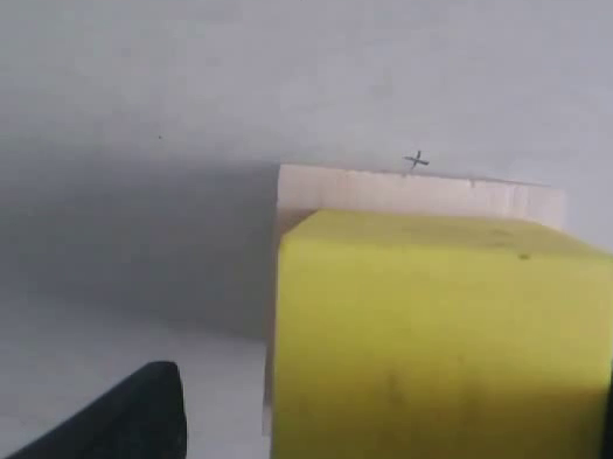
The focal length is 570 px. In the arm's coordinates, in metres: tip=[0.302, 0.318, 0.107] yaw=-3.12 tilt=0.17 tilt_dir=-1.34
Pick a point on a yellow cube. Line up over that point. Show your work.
Yellow cube: at (445, 345)
Going straight down, the gripper lands at: (379, 402)
Offset right in the image ≈ 0.011 m
Offset up in the image ≈ 0.020 m
Image right, in the arm's axes = (cos(yaw), sin(yaw)) = (cos(-3.12), sin(-3.12)) = (-1.000, -0.022)
Image up, in the arm's axes = (-sin(yaw), cos(yaw)) = (0.022, -1.000)
Move = offset right × image right + offset up × image up = 0.011 × (-1.000, -0.022) + 0.020 × (0.022, -1.000) = (-0.011, -0.020) m
Goal = tip + move = (0.302, 0.318) + (-0.011, -0.020) = (0.291, 0.298) m
Length of the move = √((-0.011)² + (-0.020)²) = 0.023 m
Lined up already (within 0.02 m)? 0.023 ≥ 0.02, so no
